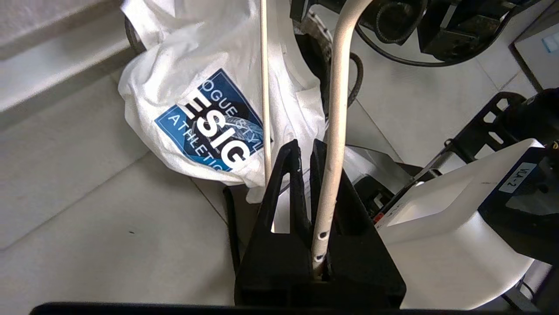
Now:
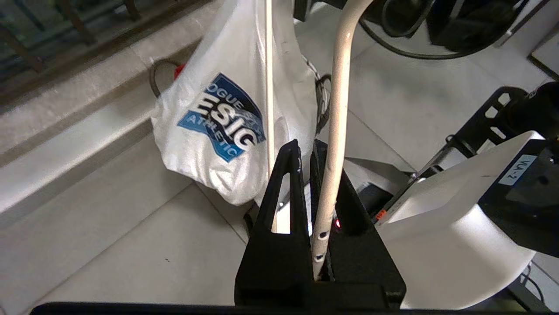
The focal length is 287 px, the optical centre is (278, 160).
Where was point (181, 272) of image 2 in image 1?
[148, 245]
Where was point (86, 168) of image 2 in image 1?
[16, 116]
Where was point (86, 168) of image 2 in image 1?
[16, 115]
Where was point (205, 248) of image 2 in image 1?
[176, 219]
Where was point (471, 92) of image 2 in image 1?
[456, 75]
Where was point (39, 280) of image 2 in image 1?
out of view
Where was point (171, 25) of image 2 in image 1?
out of view
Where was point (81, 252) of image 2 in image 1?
[18, 221]
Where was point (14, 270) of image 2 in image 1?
out of view
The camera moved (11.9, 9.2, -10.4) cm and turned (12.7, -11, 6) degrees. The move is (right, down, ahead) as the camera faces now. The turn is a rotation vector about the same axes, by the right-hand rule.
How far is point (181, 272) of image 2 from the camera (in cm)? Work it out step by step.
In image 1: (148, 245)
Lens distortion: small
With the camera's turn undone = (148, 245) rotated by (-12.7, 11, -6) degrees = (214, 323)
Parallax in y = 323 - 272 = 51 px
Pixels from centre = 323 - 160 = 163 px
Depth = (focal length · move down - pixels from centre · move ahead) / parallax = (287 · 9.2 - 163 · (-10.4)) / 51 = (2640.4 - (-1695.2)) / 51 = 4335.6 / 51 = 85.0 cm
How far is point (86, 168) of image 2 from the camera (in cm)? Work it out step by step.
In image 1: (16, 116)
Lens distortion: small
With the camera's turn undone = (16, 116) rotated by (-12.7, 11, -6) degrees = (103, 203)
Parallax in y = 203 - 168 = 35 px
Pixels from centre = 203 - 160 = 43 px
Depth = (focal length · move down - pixels from centre · move ahead) / parallax = (287 · 9.2 - 43 · (-10.4)) / 35 = (2640.4 - (-447.2)) / 35 = 3087.6 / 35 = 88.2 cm
